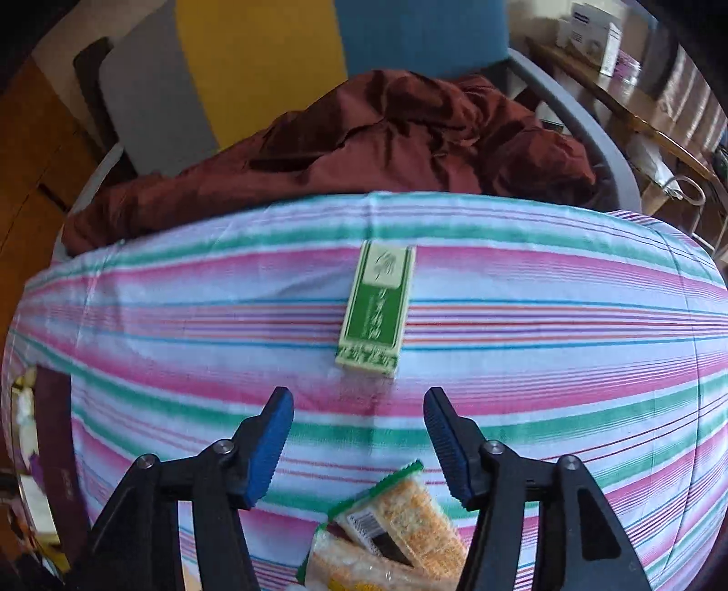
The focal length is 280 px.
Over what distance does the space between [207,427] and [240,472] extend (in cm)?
12.2

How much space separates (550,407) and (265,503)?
191 mm

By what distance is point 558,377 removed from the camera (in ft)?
0.471

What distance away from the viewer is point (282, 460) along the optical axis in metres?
0.152

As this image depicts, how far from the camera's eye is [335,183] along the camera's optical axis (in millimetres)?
226

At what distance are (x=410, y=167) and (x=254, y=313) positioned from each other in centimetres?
23.1

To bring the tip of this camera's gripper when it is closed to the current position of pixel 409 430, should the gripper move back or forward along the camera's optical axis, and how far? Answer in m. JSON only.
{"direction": "forward", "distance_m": 0.020}

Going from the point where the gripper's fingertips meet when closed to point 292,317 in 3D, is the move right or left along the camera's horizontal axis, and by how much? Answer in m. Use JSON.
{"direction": "left", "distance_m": 0.045}

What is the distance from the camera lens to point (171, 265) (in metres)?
0.219

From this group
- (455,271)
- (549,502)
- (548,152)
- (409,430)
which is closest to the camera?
(549,502)

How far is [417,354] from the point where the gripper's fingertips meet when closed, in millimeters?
51

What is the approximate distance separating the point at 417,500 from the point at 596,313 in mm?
179

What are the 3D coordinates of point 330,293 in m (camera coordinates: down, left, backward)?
(-0.016, 0.018, -0.185)

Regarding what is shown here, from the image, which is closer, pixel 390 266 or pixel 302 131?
pixel 390 266

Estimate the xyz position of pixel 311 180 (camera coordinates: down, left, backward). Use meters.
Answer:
(-0.123, 0.042, -0.229)

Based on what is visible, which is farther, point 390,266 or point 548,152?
point 548,152

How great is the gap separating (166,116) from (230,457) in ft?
3.060

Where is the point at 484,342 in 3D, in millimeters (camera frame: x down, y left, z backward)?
(15, -78, -160)

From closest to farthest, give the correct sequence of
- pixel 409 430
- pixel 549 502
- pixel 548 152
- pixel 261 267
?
1. pixel 549 502
2. pixel 409 430
3. pixel 261 267
4. pixel 548 152

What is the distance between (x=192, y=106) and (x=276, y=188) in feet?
2.181

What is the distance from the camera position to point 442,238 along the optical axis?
0.615 feet

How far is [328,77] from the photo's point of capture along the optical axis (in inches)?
18.53

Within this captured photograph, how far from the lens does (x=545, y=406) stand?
14.0cm

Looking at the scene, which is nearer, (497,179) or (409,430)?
(409,430)

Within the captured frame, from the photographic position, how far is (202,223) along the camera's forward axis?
0.230 meters

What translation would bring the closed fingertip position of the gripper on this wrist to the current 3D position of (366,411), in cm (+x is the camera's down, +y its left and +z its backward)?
(1.8, -0.4, -2.7)

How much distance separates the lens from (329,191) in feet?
0.729
